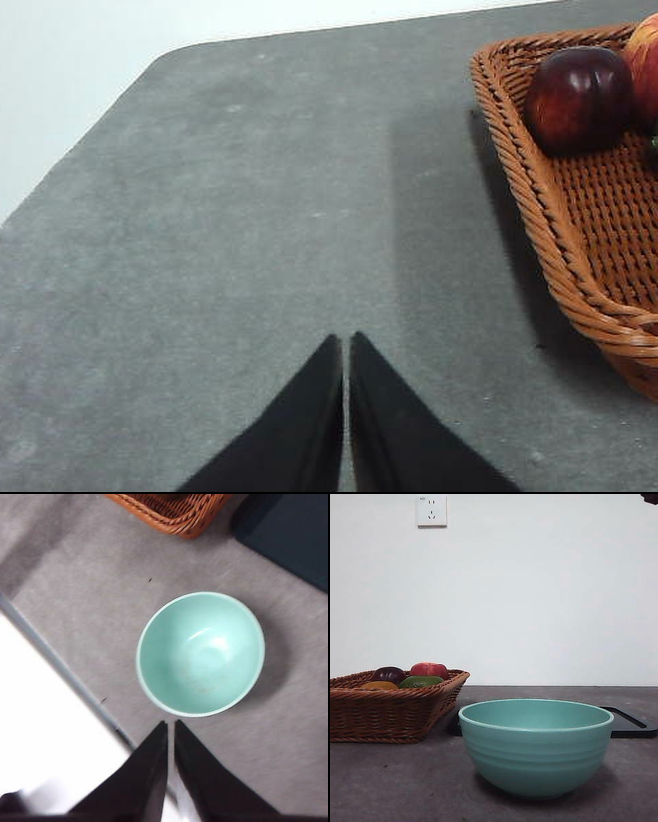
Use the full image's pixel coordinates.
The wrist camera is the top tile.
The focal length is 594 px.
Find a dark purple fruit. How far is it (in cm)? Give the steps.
Location: (581, 97)
Edge pixels: (569, 47), (586, 153)
Size in pixels = √((586 − 569)² + (153 − 47)²) = 107 px
Real size ≈ 6.4 cm
Depth = focal length × real size / size in pixels = 594 × 6.4 / 107 = 35.5 cm
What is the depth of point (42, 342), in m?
0.309
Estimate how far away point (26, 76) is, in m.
0.745
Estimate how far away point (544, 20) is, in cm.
63.2
